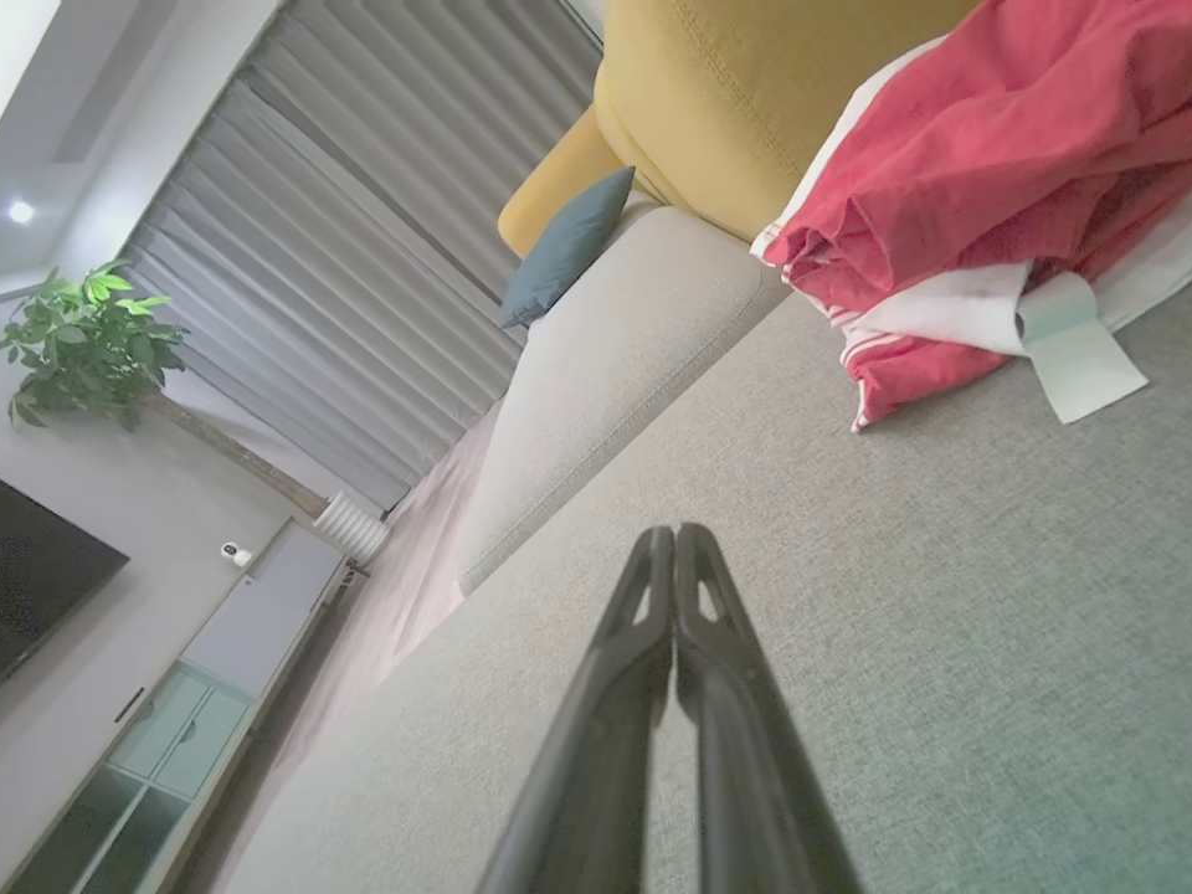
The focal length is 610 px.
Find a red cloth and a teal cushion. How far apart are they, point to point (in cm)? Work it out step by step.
Red cloth: at (1023, 150), depth ≈ 17.6 cm
Teal cushion: at (565, 252), depth ≈ 165.6 cm
Gap across the image ≈ 68.0 cm
Depth gap = 165.6 - 17.6 = 148.0 cm
Total distance = √(gap across the image² + depth gap²) = √(68.0² + 148.0²) = 162.9 cm
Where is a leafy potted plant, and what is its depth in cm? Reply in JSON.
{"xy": [91, 343], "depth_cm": 272.5}
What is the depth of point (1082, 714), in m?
0.143
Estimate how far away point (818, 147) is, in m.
0.507
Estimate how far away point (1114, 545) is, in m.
0.158
